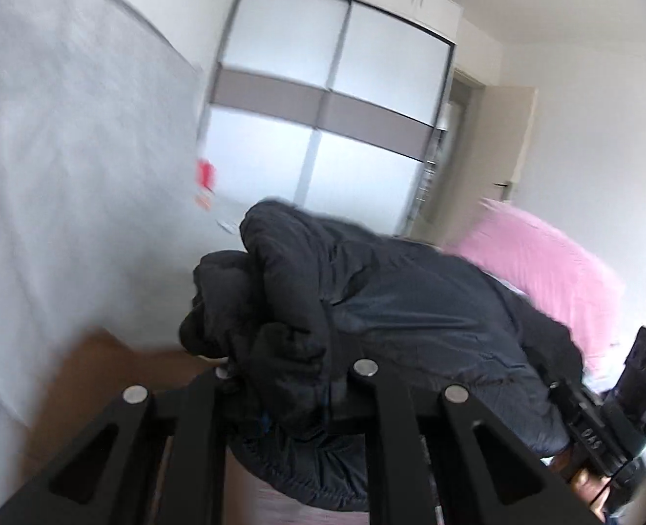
1. How much distance separates the camera from the point at (323, 170) in centimeters? Number only.
208
2. Could you tell me how far apart the point at (209, 167) and the point at (229, 177) really are in centimeters? Number only.
20
3. Could you estimate how far the point at (229, 177) is from the camera in centimeters? Number only.
196
4. Not the pixel distance, the real one: how far is the point at (294, 415) from the point at (323, 184) in centimeters? Number only.
213
5. Depth to the point at (527, 154), please. (Unit: centimeters) Number only.
223
